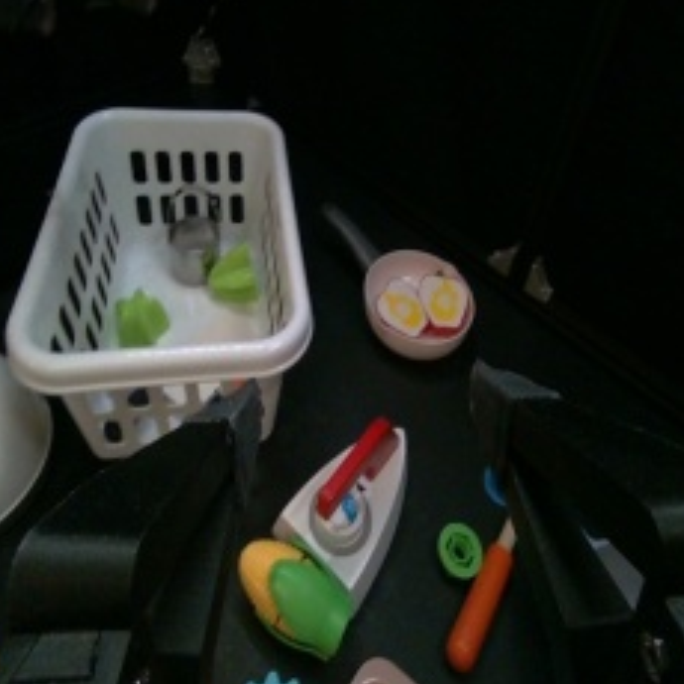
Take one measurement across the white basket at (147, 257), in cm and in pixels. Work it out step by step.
Real size ≈ 20.2 cm
Edge pixels: (22, 282), (304, 282)
Size in pixels = 304 - 22 = 282 px
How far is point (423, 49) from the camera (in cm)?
57.8
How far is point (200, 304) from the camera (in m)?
0.495
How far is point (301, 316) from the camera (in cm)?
34.8
